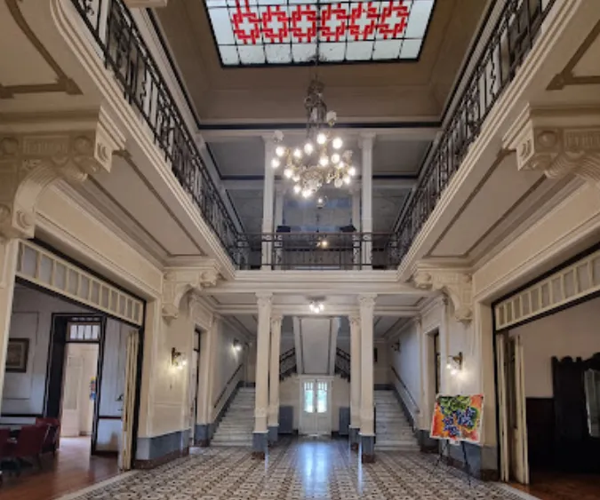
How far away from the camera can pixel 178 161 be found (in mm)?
10000

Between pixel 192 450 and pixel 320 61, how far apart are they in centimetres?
838

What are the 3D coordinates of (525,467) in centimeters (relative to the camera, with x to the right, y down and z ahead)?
(319, 308, 816)

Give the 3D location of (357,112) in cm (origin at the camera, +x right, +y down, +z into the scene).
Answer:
(121, -288, 1205)

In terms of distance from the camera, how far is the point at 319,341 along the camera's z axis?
15.5 meters

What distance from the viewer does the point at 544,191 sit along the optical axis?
6016 mm

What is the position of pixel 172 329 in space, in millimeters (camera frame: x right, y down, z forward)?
(-2205, 1373, 10016)

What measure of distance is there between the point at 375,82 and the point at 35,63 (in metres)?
8.98

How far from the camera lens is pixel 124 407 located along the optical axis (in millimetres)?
8852

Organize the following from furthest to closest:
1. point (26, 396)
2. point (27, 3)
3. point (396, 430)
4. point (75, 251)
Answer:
point (396, 430), point (26, 396), point (75, 251), point (27, 3)

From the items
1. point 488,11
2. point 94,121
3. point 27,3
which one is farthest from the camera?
point 488,11

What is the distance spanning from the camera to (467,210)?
21.9ft

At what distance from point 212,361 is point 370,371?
4.26 metres

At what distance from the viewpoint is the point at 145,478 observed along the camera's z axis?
8.02m

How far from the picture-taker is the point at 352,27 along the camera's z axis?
421 inches

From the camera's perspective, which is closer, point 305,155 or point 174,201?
point 174,201

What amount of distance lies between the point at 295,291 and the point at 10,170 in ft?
22.0

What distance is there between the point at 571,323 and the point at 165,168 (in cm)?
786

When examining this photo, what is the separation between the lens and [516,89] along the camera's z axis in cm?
430

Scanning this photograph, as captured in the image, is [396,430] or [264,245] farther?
[396,430]

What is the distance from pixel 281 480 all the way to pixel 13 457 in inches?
160

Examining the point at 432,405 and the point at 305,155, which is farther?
the point at 432,405

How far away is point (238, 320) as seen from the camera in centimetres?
1600
